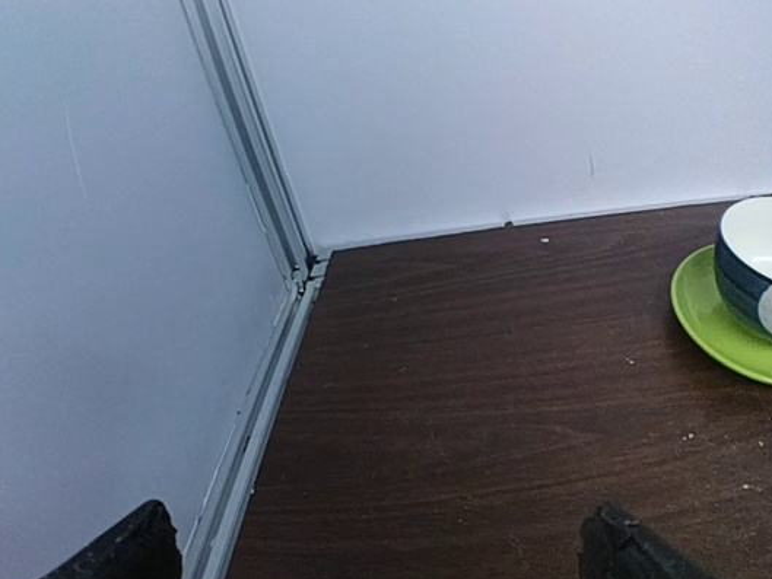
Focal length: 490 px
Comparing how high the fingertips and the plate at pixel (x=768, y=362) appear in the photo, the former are lower.
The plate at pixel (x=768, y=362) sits 275 mm from the gripper's fingertips.
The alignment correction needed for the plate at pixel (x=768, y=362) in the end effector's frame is 237 mm to the right and 52 mm down.
